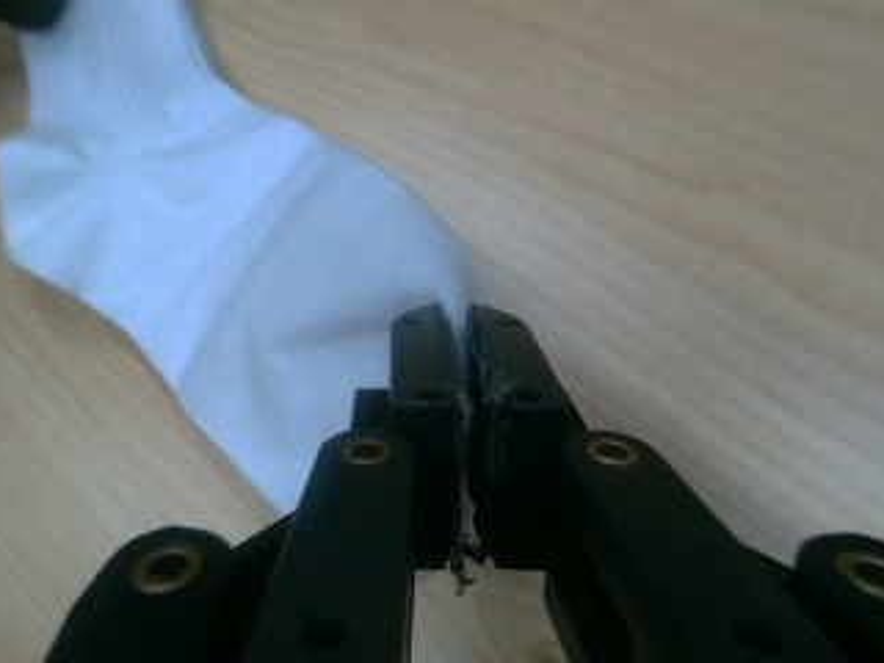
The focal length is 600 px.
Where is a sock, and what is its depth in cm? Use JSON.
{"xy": [225, 250], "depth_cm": 18.8}
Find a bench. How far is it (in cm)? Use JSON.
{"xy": [708, 178], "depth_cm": 17.5}
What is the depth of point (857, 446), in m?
0.141
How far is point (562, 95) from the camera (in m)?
0.195
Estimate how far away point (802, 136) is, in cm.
17.4
